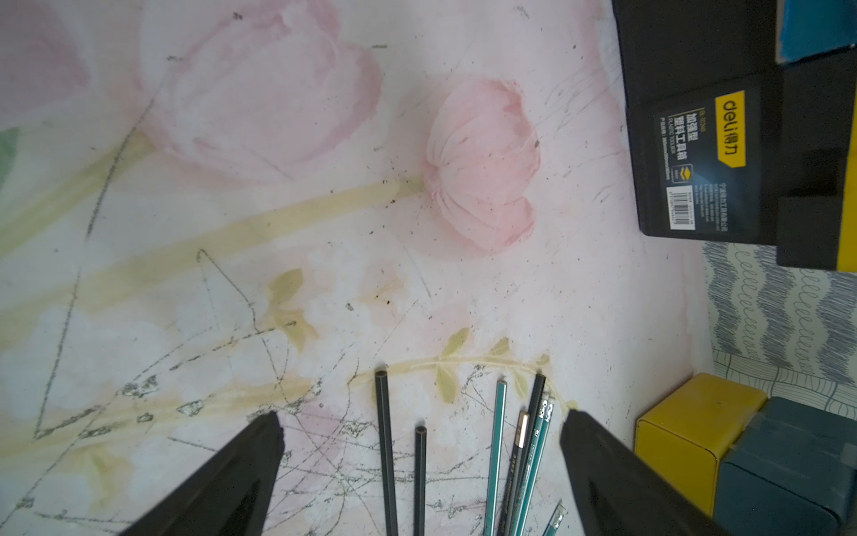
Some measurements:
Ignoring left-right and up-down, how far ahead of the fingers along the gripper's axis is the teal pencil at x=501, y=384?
10.2 centimetres
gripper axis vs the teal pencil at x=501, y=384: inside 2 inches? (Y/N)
N
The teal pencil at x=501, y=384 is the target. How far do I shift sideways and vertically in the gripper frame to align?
right 6.0 centimetres, down 9.4 centimetres
